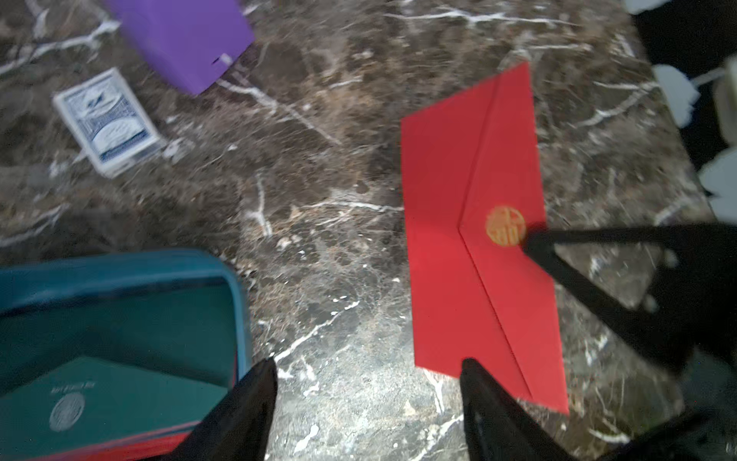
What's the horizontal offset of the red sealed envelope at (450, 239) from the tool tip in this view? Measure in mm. Right: 73 millimeters
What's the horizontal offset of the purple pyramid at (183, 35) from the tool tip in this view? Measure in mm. Left: 173 millimeters
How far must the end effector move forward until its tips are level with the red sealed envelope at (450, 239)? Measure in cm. 12.2 centimeters
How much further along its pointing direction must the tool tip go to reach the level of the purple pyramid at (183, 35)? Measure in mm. 239 millimeters
